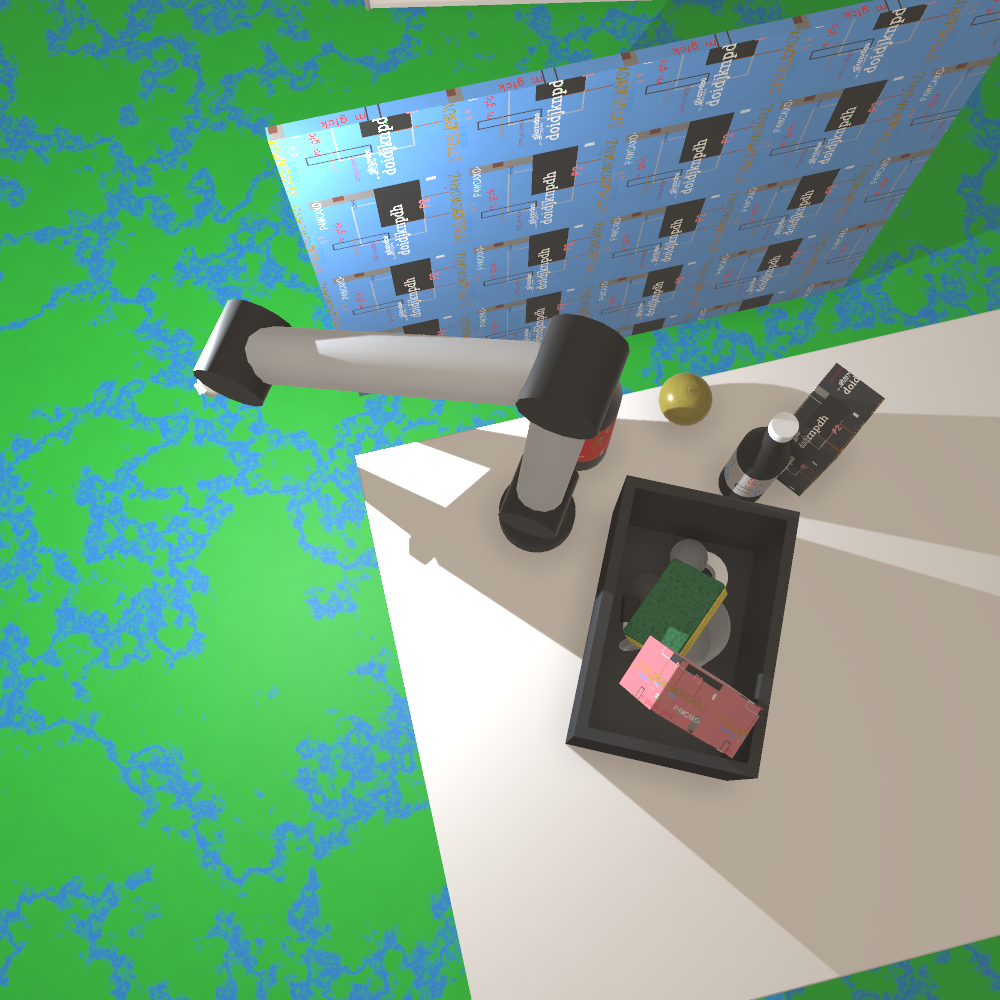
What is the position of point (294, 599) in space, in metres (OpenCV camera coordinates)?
(-0.388, 0.188, 2.066)

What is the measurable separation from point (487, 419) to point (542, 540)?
818 mm

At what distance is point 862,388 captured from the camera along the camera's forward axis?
128.4cm

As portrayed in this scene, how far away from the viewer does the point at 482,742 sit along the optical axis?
52.80 inches

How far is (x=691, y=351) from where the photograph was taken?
7.203 ft

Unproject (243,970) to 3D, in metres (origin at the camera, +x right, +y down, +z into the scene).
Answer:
(-0.444, 0.814, 1.895)

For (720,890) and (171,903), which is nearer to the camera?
(720,890)

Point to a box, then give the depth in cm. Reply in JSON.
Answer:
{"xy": [690, 697], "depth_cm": 112.9}

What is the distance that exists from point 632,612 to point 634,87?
2.194ft

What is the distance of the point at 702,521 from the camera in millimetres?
1319

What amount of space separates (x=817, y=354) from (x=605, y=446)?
337 mm

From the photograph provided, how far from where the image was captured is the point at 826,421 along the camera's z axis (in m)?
1.273

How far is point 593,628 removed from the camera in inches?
49.40

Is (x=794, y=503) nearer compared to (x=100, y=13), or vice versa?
(x=794, y=503)

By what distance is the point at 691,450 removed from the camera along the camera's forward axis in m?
1.439

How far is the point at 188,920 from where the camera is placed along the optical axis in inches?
75.46

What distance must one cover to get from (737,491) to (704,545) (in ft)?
0.273

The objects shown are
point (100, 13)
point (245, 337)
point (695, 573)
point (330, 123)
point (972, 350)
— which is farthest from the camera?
point (100, 13)

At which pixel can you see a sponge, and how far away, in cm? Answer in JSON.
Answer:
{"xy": [676, 608], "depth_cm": 123.0}
